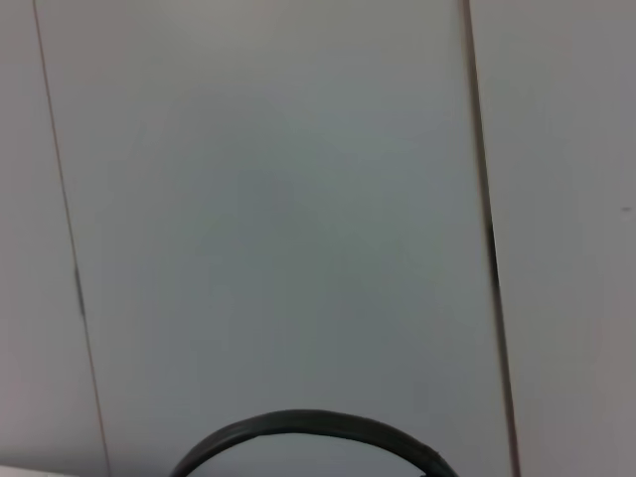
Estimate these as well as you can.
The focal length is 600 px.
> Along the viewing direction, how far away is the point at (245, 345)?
Its depth is about 20.3 inches.
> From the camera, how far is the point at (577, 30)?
About 14.7 inches.
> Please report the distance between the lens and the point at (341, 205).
The point at (341, 205) sits about 18.2 inches away.
